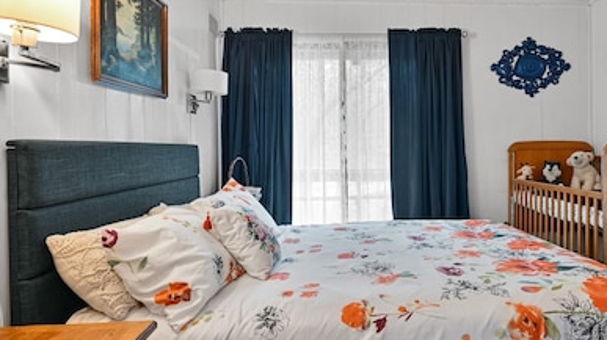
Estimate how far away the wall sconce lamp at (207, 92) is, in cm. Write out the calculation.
Edge pixels: (196, 69), (196, 114)
Actual size: about 29.3 cm
Size in pixels = 114 - 69 = 45 px
Focal length: about 440 px
Depth = focal length * actual size / size in pixels = 440 * 29.3 / 45 = 286.5 cm
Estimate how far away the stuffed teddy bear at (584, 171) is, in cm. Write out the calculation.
Edge pixels: (584, 150), (584, 190)
Actual size: about 32.6 cm
Size in pixels = 190 - 150 = 40 px
Depth = focal length * actual size / size in pixels = 440 * 32.6 / 40 = 358.6 cm
